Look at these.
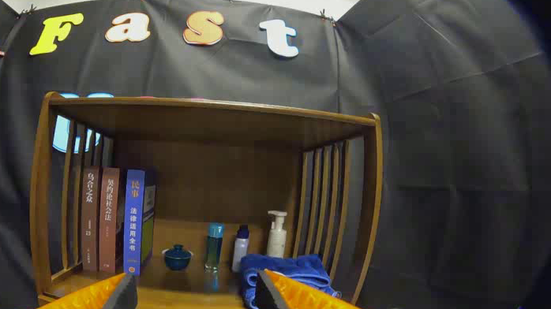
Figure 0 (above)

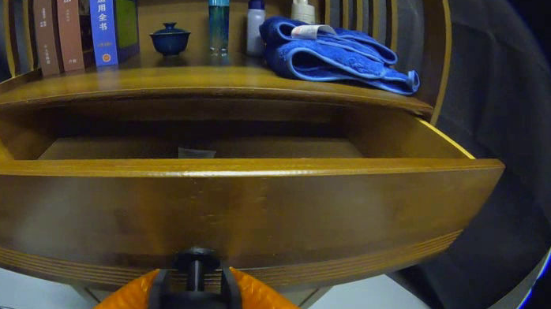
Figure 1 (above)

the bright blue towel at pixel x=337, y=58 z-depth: 267 mm
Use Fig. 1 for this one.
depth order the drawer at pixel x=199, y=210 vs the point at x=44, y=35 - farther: The point at x=44, y=35
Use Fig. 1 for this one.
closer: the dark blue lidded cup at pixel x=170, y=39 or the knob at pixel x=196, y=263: The knob
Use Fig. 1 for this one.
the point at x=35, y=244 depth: 104 mm
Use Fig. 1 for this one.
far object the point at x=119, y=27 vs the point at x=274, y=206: The point at x=119, y=27
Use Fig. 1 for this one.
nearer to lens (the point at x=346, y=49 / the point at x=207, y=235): The point at x=207, y=235
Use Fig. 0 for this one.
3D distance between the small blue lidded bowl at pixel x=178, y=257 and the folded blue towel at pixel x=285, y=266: 254 mm
